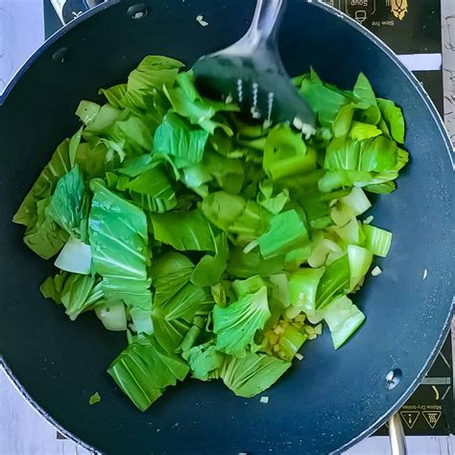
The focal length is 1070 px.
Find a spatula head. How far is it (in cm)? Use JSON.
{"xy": [254, 86], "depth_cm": 72.2}
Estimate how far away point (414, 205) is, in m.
0.77
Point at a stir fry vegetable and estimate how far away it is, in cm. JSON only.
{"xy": [212, 226], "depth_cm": 75.7}
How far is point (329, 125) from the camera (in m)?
0.75
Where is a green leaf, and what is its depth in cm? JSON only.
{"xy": [121, 251], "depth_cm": 73.8}
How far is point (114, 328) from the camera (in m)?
0.80
